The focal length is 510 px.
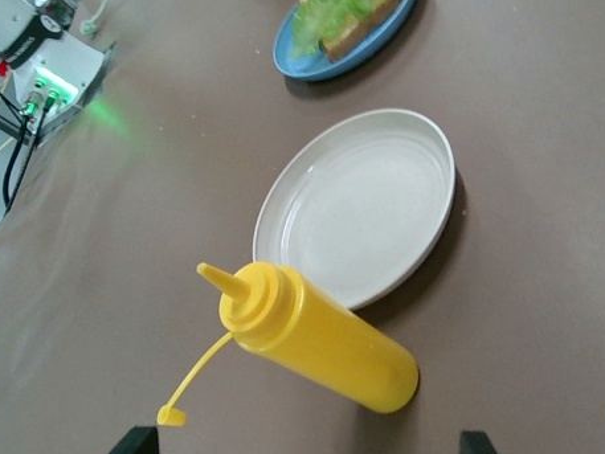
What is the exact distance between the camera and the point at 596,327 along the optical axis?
0.926 feet

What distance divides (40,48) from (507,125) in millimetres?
999

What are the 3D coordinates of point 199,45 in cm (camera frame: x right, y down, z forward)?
(-16.9, -29.9, 88.0)

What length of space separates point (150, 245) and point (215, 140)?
0.517 feet

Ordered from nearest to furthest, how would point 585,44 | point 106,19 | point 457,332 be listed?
point 457,332, point 585,44, point 106,19

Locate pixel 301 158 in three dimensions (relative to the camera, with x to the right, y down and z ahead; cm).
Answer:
(0.0, -6.6, 50.4)

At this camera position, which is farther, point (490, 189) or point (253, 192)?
point (253, 192)

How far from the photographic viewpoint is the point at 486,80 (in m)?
0.44

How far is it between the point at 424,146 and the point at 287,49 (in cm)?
29.6

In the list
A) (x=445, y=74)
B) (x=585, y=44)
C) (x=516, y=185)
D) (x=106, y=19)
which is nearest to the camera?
(x=516, y=185)

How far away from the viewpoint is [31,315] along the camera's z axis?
0.75 metres

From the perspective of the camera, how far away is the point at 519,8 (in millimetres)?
461

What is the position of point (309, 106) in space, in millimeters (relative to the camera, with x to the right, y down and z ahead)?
(9, -136, 589)

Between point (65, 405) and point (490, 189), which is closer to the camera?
point (490, 189)

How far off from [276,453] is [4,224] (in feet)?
2.81

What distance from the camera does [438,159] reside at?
40.8cm

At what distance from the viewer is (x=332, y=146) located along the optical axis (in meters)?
0.49

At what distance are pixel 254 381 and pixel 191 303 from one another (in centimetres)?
14.1

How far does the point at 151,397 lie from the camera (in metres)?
0.50

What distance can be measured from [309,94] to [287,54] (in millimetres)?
76

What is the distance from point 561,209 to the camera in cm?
33.4

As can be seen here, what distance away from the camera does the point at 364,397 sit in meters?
0.30

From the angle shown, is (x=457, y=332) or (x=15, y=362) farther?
(x=15, y=362)
